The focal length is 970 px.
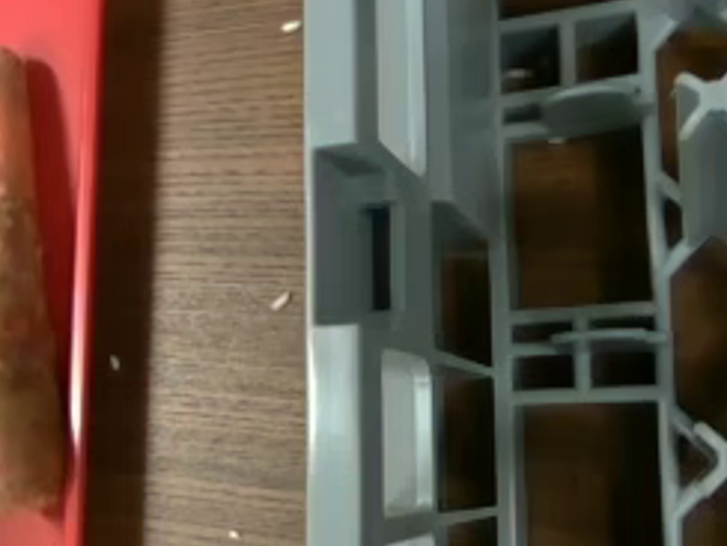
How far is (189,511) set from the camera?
26.7 centimetres

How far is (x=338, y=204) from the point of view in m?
0.164

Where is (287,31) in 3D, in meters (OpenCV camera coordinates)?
(-0.023, -0.069, 0.282)

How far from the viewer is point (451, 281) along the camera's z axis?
24.2 cm

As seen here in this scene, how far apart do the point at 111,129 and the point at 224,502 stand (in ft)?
0.393

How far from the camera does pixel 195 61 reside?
0.955 ft

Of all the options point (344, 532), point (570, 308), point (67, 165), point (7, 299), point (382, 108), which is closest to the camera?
point (344, 532)

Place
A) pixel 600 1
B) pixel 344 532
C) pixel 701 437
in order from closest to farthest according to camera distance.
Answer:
pixel 344 532 → pixel 701 437 → pixel 600 1

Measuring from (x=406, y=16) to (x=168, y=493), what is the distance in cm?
15.4

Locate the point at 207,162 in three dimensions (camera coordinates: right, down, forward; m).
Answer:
(-0.046, -0.032, 0.284)

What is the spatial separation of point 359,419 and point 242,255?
5.22 inches

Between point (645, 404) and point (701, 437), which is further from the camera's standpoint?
point (645, 404)

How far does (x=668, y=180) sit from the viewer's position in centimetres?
22.5

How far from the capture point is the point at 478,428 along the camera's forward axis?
0.234 metres

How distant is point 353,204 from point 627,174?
0.323 feet

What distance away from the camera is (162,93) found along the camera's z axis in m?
0.293

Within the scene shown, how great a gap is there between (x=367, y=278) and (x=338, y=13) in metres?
0.044

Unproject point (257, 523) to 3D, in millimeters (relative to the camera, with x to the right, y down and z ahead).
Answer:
(-29, 69, 259)

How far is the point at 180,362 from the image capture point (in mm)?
275

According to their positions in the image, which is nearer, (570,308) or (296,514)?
(570,308)

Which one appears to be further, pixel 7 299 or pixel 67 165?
pixel 67 165

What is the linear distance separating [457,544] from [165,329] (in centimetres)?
10.5

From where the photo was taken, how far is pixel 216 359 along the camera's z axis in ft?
0.892
